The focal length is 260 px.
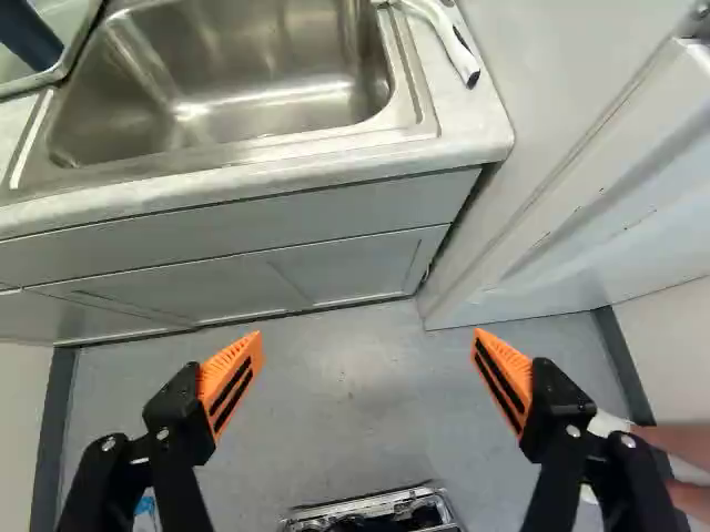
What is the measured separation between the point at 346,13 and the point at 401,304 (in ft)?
3.108

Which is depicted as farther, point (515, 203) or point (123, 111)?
point (123, 111)

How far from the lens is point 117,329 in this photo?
3.181 feet

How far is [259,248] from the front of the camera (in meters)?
0.525

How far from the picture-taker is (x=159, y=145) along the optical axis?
552mm

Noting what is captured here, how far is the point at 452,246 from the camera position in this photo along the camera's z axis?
655 millimetres

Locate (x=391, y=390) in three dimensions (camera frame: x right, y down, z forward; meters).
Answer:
(0.102, 0.462, 1.065)

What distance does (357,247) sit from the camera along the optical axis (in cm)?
58.9

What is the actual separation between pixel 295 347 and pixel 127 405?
72.1 centimetres

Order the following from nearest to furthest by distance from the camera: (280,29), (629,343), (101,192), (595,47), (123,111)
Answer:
(595,47) → (101,192) → (123,111) → (280,29) → (629,343)

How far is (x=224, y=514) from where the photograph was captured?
0.940 metres

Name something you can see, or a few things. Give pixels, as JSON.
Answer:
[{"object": "tray", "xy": [23, 84]}]

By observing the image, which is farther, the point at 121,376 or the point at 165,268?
the point at 121,376

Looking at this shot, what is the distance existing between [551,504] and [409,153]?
349mm

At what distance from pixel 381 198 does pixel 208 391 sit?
36.3 centimetres

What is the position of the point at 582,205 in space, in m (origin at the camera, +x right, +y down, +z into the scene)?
(0.213, -0.069, 0.257)

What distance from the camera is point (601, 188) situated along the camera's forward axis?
23.2 centimetres

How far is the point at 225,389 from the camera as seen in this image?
0.441ft
